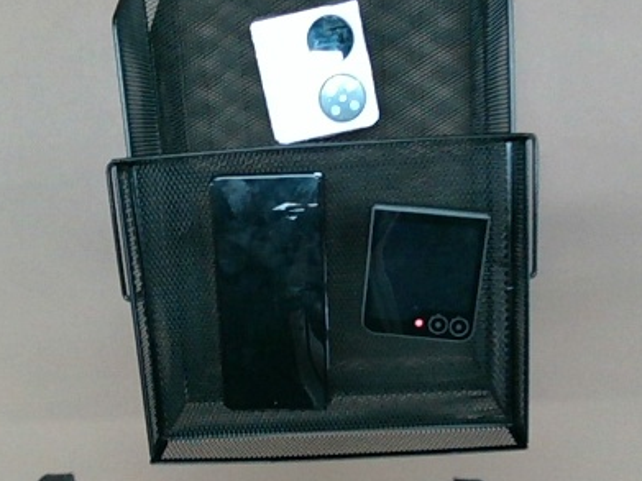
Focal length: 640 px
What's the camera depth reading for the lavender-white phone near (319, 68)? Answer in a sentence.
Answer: From where the picture was taken, the lavender-white phone near (319, 68) is about 0.436 m away.
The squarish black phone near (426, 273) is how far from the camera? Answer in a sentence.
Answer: Along the camera's viewing axis, the squarish black phone near (426, 273) is 0.397 m out.
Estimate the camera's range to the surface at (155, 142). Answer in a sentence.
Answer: From the viewpoint of this photo, the surface at (155, 142) is 0.455 m away.
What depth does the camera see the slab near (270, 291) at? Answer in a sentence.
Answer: From the lens, the slab near (270, 291) is about 0.405 m away.
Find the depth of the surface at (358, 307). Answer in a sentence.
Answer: Relative to the camera, the surface at (358, 307) sits at a depth of 0.430 m.
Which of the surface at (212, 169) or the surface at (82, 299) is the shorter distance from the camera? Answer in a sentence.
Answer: From the camera's viewpoint, the closer of the surface at (212, 169) and the surface at (82, 299) is the surface at (212, 169).
